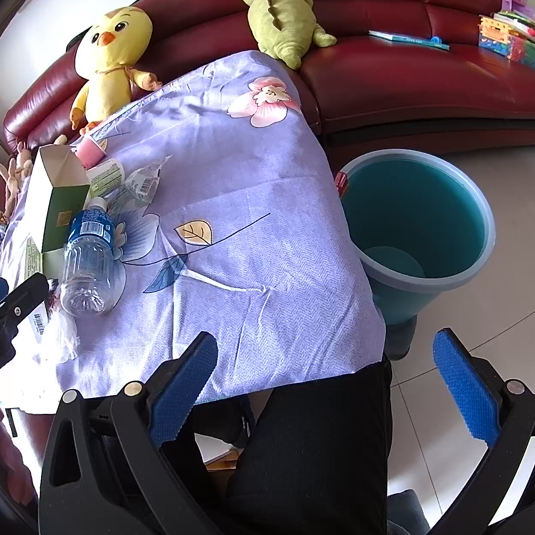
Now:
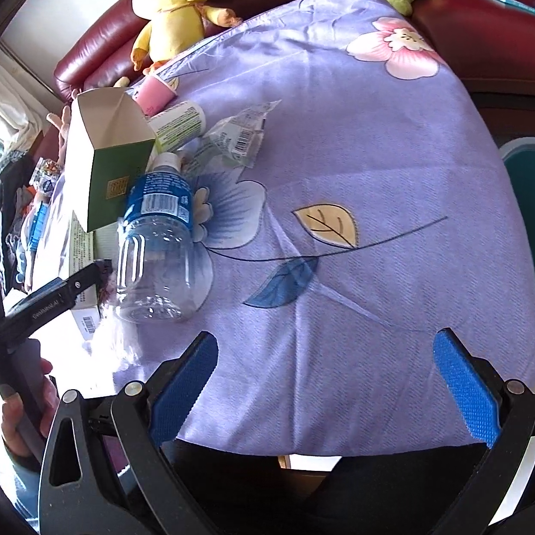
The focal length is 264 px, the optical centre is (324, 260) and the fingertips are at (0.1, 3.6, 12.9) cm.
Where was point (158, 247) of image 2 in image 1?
[90, 256]
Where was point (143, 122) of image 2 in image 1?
[83, 171]
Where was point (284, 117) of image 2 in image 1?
[176, 168]
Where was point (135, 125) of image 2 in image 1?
[77, 173]
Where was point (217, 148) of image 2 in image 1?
[130, 192]
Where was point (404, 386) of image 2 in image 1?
[241, 328]
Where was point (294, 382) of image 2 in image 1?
[172, 336]
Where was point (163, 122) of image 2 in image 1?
[95, 174]
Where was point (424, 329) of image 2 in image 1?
[254, 288]
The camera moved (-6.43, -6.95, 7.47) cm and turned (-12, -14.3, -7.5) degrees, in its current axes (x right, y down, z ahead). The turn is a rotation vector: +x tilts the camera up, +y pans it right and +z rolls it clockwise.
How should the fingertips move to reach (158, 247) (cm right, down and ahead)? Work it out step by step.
Same point in image 1: (90, 256)
Lens distortion: too large to triangulate
Depth ≈ 16.0 cm
Right of the camera ≈ -11.8 cm
Down from the camera ≈ -0.9 cm
Offset = (right, down, depth) − fingertips = (-11.8, -0.9, 16.0) − (0.1, 3.6, 12.9) = (-11.9, -4.5, 3.1) cm
Would closing now pinch that exact spot? no
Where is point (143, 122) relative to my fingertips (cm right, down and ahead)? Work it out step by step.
Same point in image 1: (83, 171)
Lens distortion: too large to triangulate
Depth ≈ 16.1 cm
Right of the camera ≈ -15.3 cm
Down from the camera ≈ -11.7 cm
Offset = (right, down, depth) − fingertips = (-15.3, -11.7, 16.1) − (0.1, 3.6, 12.9) = (-15.4, -15.3, 3.2) cm
Would closing now pinch that exact spot? no
